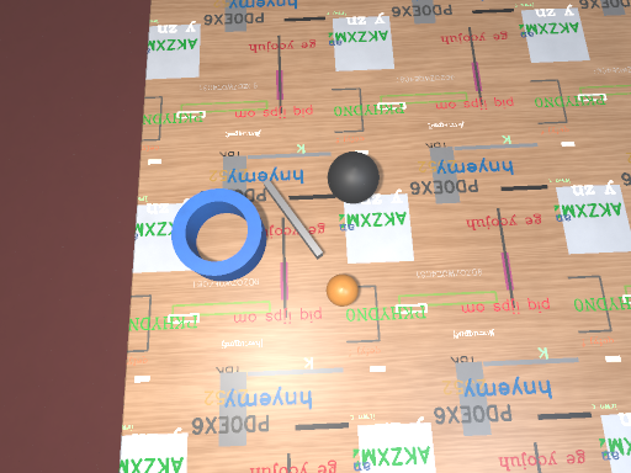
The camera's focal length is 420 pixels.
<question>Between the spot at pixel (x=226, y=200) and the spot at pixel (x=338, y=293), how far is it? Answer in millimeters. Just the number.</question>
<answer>179</answer>
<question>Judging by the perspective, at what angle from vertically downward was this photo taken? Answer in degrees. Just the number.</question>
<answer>15</answer>
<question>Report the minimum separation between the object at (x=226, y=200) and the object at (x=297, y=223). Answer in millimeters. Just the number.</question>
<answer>29</answer>
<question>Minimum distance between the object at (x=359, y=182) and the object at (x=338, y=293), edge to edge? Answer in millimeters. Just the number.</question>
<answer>91</answer>
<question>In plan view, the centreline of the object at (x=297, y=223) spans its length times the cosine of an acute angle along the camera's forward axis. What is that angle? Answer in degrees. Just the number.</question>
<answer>33</answer>
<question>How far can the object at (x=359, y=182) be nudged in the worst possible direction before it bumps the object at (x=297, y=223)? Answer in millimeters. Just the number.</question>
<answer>55</answer>
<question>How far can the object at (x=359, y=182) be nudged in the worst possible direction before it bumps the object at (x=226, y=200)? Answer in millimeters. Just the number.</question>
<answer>96</answer>
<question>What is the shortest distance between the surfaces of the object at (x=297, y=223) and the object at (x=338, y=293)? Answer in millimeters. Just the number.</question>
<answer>33</answer>
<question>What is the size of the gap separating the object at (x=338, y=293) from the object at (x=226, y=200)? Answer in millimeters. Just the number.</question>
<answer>93</answer>
